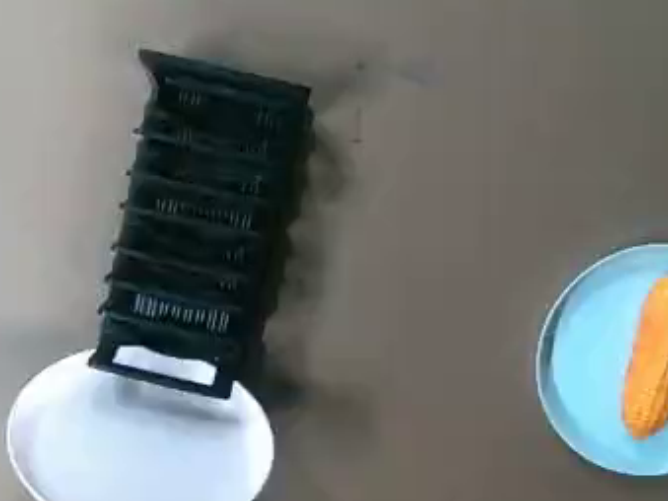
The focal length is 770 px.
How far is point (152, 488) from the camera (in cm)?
51.8
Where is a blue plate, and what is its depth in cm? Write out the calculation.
Position in the image: (590, 330)
Opposite edges: (655, 245), (655, 474)
Size in pixels = 474 − 245 = 229 px
Actual size ≈ 18.5 cm
Distance from the camera = focal length × actual size / size in pixels = 770 × 18.5 / 229 = 62.2 cm
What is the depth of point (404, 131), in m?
0.59
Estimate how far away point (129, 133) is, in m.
0.60
